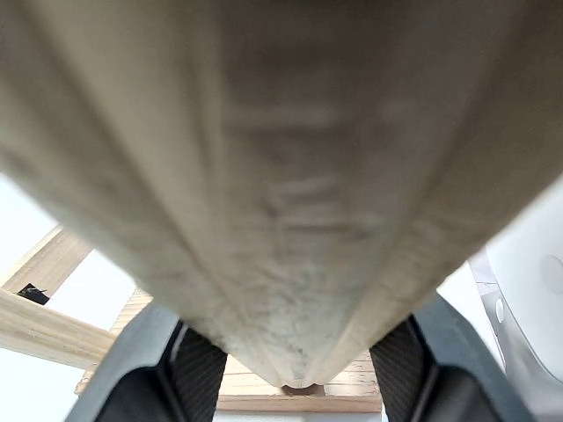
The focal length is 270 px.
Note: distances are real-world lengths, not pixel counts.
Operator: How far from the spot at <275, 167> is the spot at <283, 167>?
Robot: roughly 0.1 cm
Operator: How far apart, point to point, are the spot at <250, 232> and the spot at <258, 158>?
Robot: roughly 1.3 cm
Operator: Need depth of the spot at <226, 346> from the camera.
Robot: roughly 7.3 cm
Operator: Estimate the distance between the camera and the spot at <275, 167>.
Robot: roughly 3.5 cm
